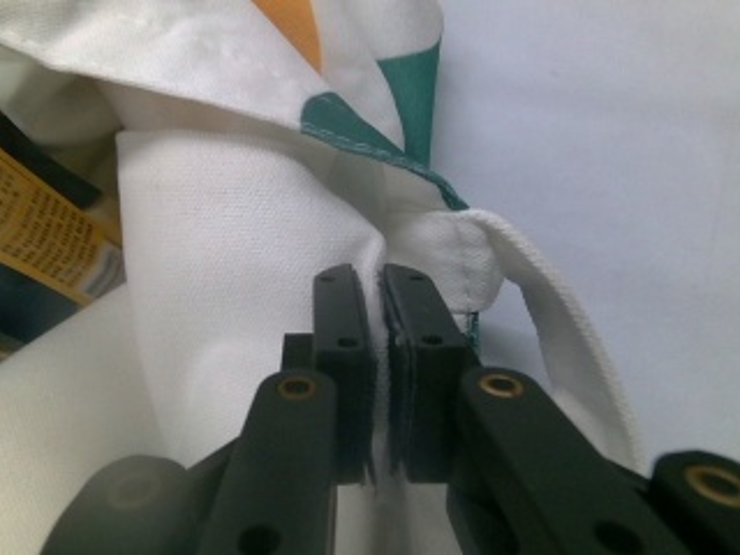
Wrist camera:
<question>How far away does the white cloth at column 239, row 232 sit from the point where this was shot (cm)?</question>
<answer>9.5</answer>
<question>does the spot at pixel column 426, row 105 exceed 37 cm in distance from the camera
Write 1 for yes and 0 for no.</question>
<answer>0</answer>
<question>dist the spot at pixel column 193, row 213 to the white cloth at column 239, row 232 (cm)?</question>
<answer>1.0</answer>
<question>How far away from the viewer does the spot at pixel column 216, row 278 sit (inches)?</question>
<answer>3.8</answer>
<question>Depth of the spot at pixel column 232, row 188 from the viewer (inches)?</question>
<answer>3.8</answer>
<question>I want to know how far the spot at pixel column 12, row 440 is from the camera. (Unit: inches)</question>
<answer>4.2</answer>
